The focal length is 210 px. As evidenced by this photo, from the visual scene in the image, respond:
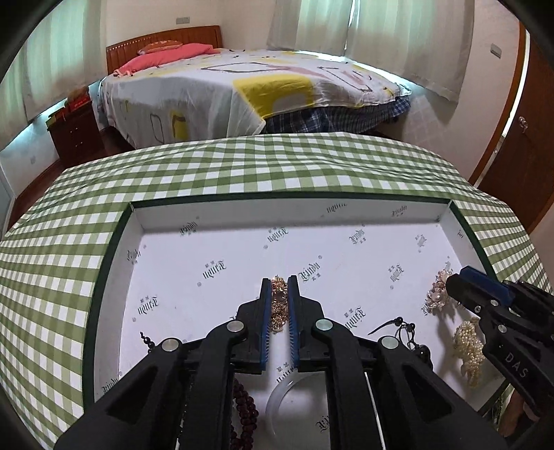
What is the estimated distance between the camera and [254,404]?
0.095 m

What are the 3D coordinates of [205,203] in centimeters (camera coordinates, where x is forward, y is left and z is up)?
(15.9, 5.9, 2.2)

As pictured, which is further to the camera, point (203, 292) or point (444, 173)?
point (444, 173)

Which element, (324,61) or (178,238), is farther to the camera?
(324,61)

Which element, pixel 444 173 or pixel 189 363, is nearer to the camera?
pixel 189 363

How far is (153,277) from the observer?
143 mm

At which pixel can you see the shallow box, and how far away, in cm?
(136, 221), 15.6 cm

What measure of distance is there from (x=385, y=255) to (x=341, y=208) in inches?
2.31

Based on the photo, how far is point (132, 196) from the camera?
0.655 feet

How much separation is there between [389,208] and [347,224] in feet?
0.152

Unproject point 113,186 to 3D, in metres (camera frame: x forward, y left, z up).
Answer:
(0.207, 0.216, 0.059)

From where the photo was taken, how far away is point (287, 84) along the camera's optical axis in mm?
374

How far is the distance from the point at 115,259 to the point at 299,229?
153mm

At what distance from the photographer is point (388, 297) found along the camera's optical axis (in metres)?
0.148

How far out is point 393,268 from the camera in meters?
0.165

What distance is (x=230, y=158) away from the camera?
267 mm

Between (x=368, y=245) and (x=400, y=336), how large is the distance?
0.281 feet

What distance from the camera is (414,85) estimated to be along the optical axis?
1011 millimetres
